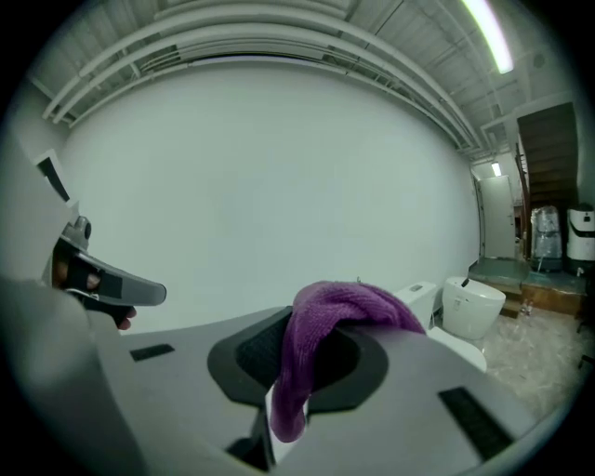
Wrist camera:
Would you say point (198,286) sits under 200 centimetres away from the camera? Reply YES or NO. YES
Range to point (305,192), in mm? 812 millimetres
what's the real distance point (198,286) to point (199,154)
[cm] 76.7 centimetres
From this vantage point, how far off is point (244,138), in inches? 28.0 inches
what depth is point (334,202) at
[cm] 85.7 centimetres
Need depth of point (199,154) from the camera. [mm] 646 millimetres
